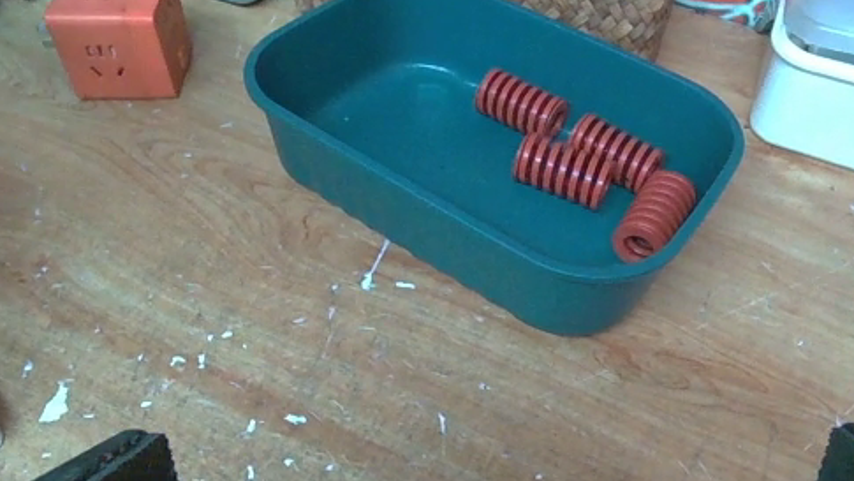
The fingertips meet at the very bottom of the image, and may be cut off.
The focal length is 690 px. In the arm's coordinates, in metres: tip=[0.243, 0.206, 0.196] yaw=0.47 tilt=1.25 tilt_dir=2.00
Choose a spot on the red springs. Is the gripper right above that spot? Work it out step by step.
Red springs: pixel (578, 155)
Going straight down, the gripper lands: below the picture
Gap right in the picture ≈ 0.056 m
Gap up in the picture ≈ 0.247 m
Picture right, in the arm's axes = (cos(yaw), sin(yaw)) = (cos(0.47), sin(0.47)) = (0.892, 0.453)
Picture up, in the arm's axes = (-sin(yaw), cos(yaw)) = (-0.453, 0.892)
Move = gap right * picture right + gap up * picture up = 0.056 * (0.892, 0.453) + 0.247 * (-0.453, 0.892) = (-0.062, 0.246) m
New position = tip + move = (0.243, 0.206) + (-0.062, 0.246) = (0.181, 0.452) m
Length of the move = sqrt((-0.062)^2 + 0.246^2) = 0.254 m
Lined up (within 0.02 m)? 0.254 >= 0.02, so no
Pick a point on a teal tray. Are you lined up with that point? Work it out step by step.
Teal tray: pixel (444, 203)
Going straight down, the gripper lands: below the picture
Gap right in the picture ≈ -0.014 m
Gap up in the picture ≈ 0.172 m
Picture right, in the arm's axes = (cos(yaw), sin(yaw)) = (cos(0.47), sin(0.47)) = (0.892, 0.453)
Picture up, in the arm's axes = (-sin(yaw), cos(yaw)) = (-0.453, 0.892)
Move = gap right * picture right + gap up * picture up = -0.014 * (0.892, 0.453) + 0.172 * (-0.453, 0.892) = (-0.090, 0.147) m
New position = tip + move = (0.243, 0.206) + (-0.090, 0.147) = (0.153, 0.353) m
Length of the move = sqrt((-0.090)^2 + 0.147^2) = 0.172 m
Lined up (within 0.02 m)? 0.172 >= 0.02, so no
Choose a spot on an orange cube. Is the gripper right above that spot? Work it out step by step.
Orange cube: pixel (111, 32)
Going straight down, the gripper lands: below the picture
Gap right in the picture ≈ -0.211 m
Gap up in the picture ≈ 0.302 m
Picture right, in the arm's axes = (cos(yaw), sin(yaw)) = (cos(0.47), sin(0.47)) = (0.892, 0.453)
Picture up, in the arm's axes = (-sin(yaw), cos(yaw)) = (-0.453, 0.892)
Move = gap right * picture right + gap up * picture up = -0.211 * (0.892, 0.453) + 0.302 * (-0.453, 0.892) = (-0.325, 0.174) m
New position = tip + move = (0.243, 0.206) + (-0.325, 0.174) = (-0.082, 0.380) m
Length of the move = sqrt((-0.325)^2 + 0.174^2) = 0.369 m
Lined up (within 0.02 m)? 0.369 >= 0.02, so no
